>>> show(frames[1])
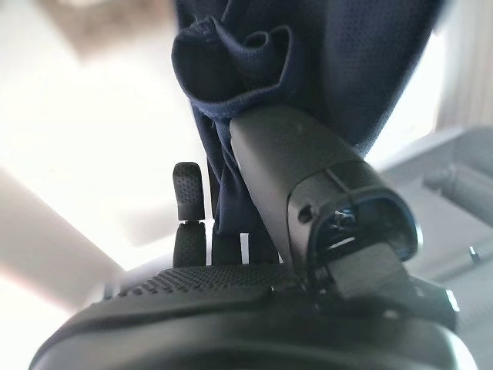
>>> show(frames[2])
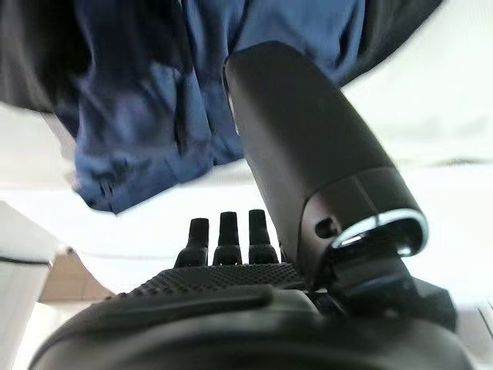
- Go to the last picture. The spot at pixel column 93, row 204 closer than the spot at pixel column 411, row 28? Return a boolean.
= false
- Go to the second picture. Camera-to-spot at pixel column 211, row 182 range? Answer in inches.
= 12.2
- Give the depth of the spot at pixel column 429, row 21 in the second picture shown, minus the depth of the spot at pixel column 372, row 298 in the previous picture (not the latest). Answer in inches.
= 4.4
